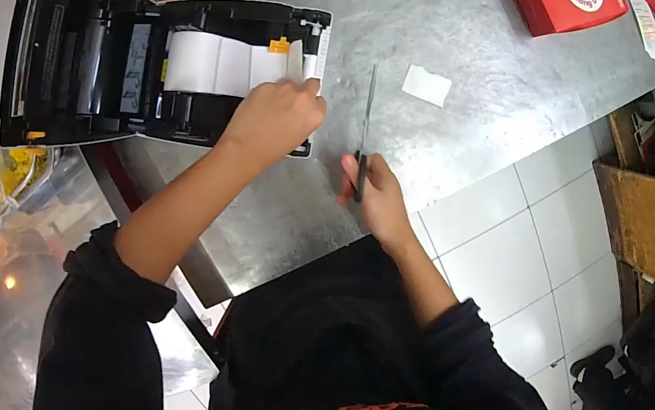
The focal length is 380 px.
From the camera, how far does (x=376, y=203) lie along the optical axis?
384 mm

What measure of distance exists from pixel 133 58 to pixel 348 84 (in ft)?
0.911

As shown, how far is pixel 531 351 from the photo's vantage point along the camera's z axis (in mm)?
1452

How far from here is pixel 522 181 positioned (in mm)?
1231

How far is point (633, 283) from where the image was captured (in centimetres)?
121.4

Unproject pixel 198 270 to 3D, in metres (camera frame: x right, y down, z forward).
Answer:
(-0.185, 0.093, 0.517)

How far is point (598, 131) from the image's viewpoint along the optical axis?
1168 mm

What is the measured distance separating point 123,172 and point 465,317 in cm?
48.6

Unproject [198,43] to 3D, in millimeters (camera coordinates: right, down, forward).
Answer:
(-132, -170, 355)

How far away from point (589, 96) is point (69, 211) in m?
2.363

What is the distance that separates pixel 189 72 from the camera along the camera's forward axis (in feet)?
1.173

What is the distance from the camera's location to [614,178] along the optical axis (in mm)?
1110

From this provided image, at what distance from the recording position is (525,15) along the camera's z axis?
450 millimetres

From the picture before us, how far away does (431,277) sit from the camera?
37.8 centimetres

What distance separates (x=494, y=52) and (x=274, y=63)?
309 mm

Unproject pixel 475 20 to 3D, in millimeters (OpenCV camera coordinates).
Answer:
(210, -260, 462)

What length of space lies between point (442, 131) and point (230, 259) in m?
0.343
